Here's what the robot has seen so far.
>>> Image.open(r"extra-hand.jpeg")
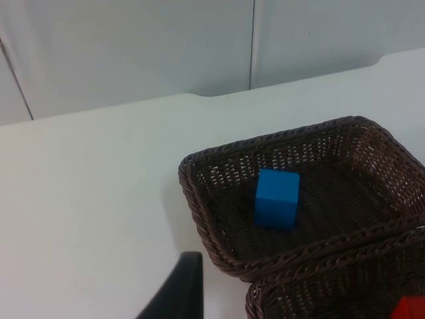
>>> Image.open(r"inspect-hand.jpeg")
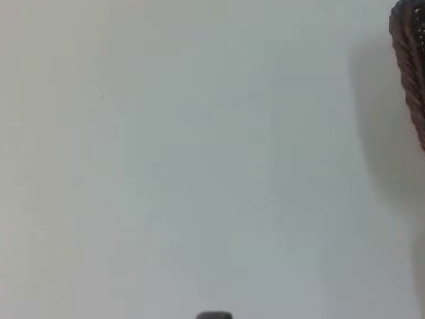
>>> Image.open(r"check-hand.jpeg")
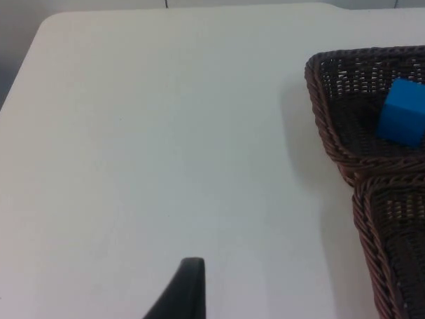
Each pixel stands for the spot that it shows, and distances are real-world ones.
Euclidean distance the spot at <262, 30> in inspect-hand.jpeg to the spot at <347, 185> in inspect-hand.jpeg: 19.7 centimeters
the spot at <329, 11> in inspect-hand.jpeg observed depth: 63.3 centimeters
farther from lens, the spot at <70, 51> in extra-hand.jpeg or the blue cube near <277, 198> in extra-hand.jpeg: The spot at <70, 51> in extra-hand.jpeg
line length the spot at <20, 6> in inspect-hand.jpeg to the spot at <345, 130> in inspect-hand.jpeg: 34.8 centimeters
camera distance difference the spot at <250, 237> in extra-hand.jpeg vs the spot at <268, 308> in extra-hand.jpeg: 9.6 centimeters
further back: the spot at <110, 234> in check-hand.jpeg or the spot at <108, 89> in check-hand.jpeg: The spot at <108, 89> in check-hand.jpeg
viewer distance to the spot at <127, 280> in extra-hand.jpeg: 47.4 centimeters
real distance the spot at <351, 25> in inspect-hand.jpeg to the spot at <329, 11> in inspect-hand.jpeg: 3.0 centimeters
